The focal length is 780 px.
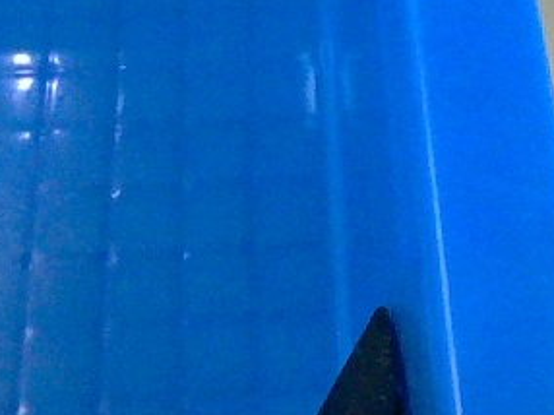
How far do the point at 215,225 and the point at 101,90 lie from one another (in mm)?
59

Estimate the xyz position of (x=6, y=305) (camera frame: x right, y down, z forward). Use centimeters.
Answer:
(-7.4, 2.7, 23.4)

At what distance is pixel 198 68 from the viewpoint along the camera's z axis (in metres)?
0.253

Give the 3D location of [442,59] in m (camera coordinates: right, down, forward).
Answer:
(0.017, -0.015, 0.077)

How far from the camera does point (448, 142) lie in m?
0.074

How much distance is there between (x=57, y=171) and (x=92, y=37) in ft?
0.152

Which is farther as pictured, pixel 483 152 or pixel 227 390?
pixel 227 390

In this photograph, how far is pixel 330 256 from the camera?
231 mm

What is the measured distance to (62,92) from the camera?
0.834 feet

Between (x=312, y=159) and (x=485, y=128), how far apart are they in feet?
0.547

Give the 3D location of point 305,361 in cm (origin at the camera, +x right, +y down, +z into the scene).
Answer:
(0.8, 4.3, 22.1)

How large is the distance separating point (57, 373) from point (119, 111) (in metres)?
0.079

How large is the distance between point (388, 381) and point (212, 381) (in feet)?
0.475

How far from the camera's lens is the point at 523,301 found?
69 millimetres

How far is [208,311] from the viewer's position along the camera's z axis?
226 millimetres

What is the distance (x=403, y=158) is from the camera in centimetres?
8.4

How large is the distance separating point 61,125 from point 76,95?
1.1 cm

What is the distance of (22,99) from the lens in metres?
0.254

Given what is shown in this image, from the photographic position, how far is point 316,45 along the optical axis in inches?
9.93
